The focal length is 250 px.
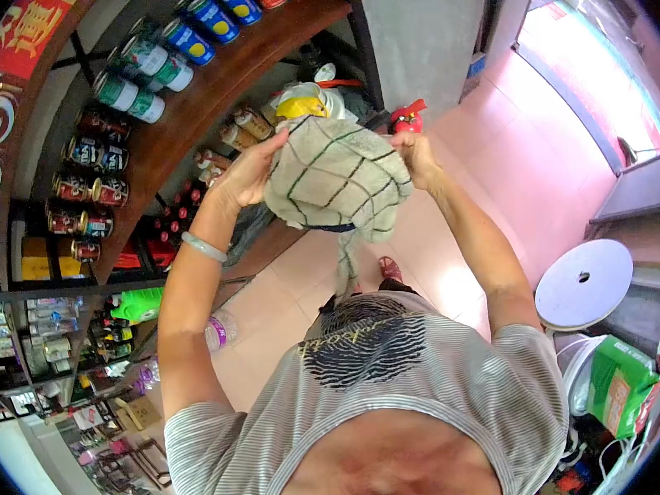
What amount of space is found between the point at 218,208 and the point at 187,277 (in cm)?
9.4

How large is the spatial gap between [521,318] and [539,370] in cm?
8.6

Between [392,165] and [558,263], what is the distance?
147.1cm

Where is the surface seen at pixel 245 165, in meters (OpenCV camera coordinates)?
(-0.101, -0.098, 0.281)

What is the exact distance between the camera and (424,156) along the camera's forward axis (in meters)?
0.323

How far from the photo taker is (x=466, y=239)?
1.079 feet

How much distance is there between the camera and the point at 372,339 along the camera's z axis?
0.939ft

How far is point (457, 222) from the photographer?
338 millimetres

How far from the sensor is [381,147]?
1.068 feet

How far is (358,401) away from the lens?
0.197 metres

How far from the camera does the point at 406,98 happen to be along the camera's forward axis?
818 mm

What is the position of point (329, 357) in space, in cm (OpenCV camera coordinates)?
(0.0, 12.5, 27.1)

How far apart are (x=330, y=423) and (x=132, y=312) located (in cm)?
119.6

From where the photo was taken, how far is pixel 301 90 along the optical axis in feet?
2.196

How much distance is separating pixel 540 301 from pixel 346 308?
3.939 ft

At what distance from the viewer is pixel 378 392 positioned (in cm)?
20.2

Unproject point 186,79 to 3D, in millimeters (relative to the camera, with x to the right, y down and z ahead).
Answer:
(-309, -365, 395)
